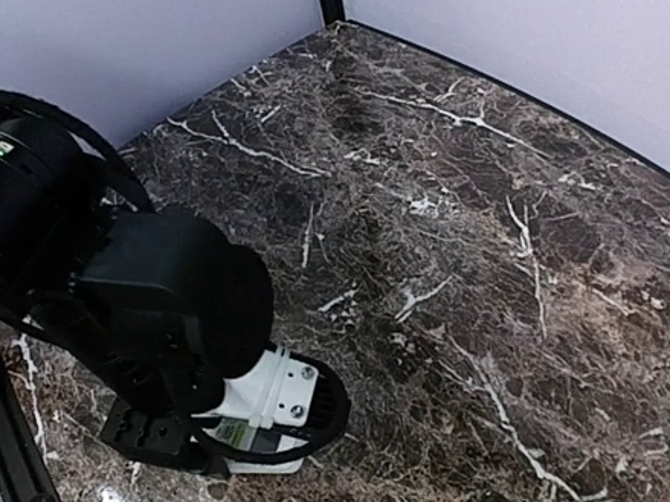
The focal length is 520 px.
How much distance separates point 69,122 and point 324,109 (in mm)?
493

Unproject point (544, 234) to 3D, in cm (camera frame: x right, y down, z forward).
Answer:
(21.4, -1.8, 50.7)

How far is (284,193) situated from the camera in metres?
0.591

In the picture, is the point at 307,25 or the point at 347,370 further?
the point at 307,25

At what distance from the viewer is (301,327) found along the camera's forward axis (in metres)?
0.476

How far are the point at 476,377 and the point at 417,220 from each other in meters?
0.183

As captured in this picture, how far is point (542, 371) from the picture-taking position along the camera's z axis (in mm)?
417

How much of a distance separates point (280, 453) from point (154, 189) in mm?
441

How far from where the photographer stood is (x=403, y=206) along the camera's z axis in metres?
0.554

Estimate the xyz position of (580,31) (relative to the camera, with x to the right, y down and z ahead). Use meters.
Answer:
(0.304, -0.263, 0.553)

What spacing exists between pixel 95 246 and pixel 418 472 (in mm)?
298

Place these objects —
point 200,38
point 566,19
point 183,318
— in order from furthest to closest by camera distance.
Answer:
point 200,38, point 566,19, point 183,318

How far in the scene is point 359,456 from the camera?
393 millimetres

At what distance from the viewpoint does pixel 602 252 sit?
1.590 ft

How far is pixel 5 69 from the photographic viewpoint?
556 millimetres

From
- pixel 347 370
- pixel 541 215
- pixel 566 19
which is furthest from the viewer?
pixel 566 19

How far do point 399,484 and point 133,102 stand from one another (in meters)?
0.635

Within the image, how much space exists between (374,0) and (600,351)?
651 millimetres

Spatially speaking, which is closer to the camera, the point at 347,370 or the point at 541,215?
the point at 347,370

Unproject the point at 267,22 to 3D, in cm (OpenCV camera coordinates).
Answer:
(-10.5, -38.8, 82.3)

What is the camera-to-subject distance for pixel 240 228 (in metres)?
0.565

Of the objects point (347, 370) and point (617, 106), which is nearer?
point (347, 370)

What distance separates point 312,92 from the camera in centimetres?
71.5
